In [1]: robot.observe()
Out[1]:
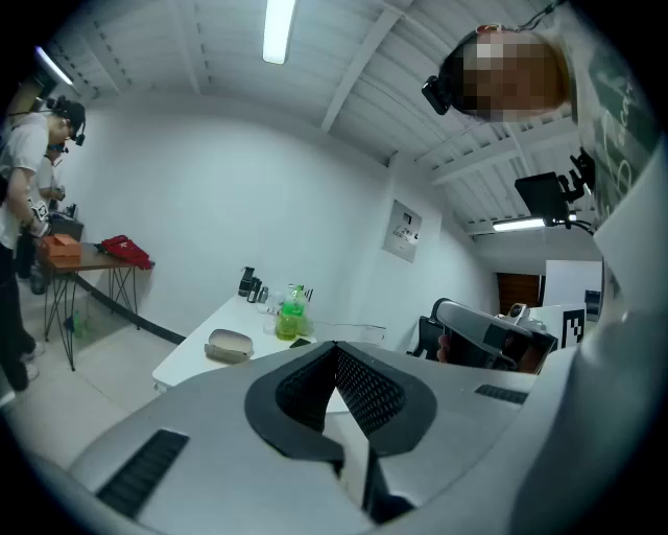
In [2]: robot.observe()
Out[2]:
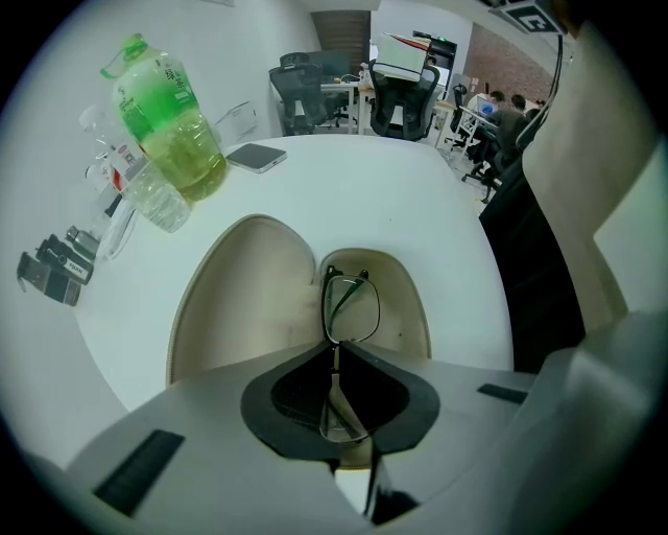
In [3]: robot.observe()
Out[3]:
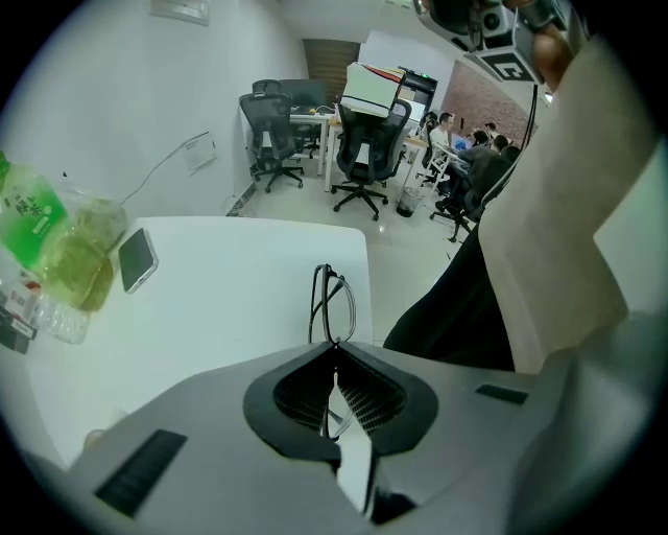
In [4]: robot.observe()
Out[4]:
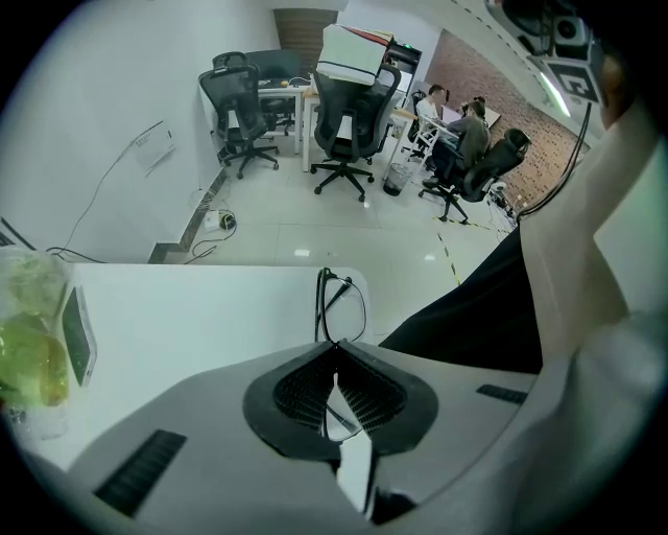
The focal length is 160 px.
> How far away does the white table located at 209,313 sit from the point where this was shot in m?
0.1 m
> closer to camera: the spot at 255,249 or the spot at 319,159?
the spot at 255,249
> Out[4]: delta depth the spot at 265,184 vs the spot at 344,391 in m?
1.3 m
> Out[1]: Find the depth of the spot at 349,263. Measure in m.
1.7 m
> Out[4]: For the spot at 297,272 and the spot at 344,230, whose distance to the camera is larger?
the spot at 344,230
